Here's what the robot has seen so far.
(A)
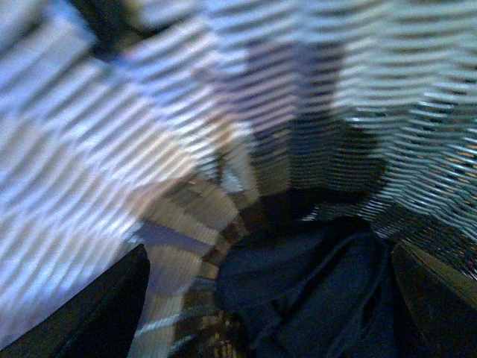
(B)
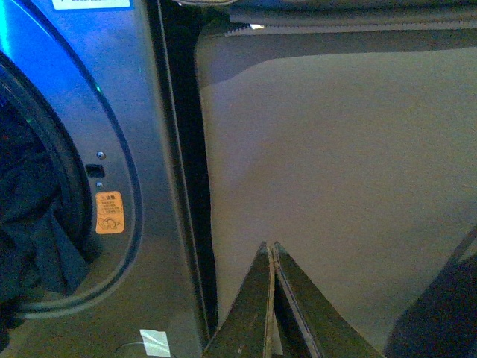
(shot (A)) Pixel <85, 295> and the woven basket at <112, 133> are 8.3 cm apart.
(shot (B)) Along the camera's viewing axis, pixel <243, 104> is 27.5 cm out.
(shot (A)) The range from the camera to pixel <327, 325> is 28.8 cm.
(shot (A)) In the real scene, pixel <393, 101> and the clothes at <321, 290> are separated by 20.4 cm, point to point.
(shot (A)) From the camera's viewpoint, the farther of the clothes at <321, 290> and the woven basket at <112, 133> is the clothes.
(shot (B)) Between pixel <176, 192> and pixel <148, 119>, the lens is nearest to pixel <148, 119>.
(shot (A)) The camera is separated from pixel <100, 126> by 13.0 cm.
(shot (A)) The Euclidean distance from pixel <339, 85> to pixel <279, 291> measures 22.2 cm.
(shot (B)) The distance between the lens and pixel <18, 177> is 34.0 cm.
